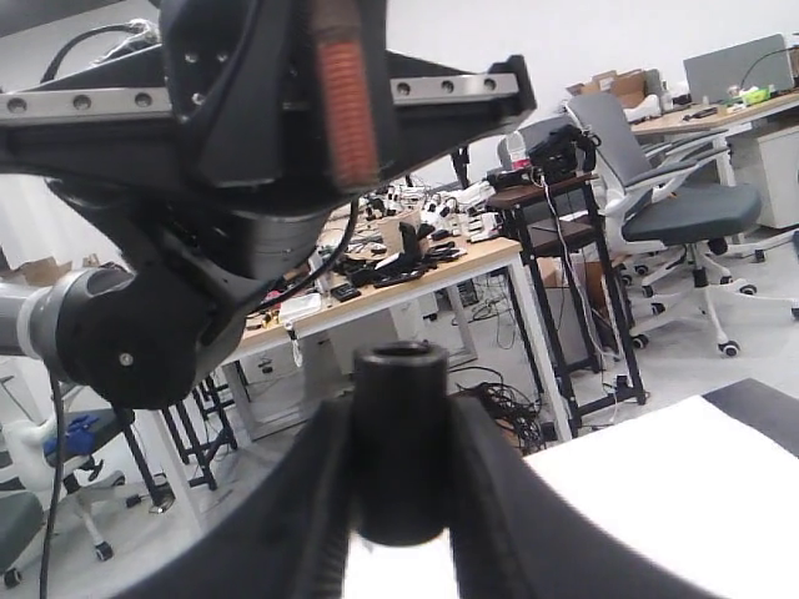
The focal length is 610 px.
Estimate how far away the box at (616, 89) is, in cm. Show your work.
Physical span: about 50.4 cm
Edges: (567, 89), (644, 89)
Span in pixels = 644 - 567 = 77 px
Depth = focal length * physical span / span in pixels = 610 * 50.4 / 77 = 399.3 cm
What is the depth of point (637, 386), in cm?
210.0
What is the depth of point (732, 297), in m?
2.494
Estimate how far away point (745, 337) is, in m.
2.280
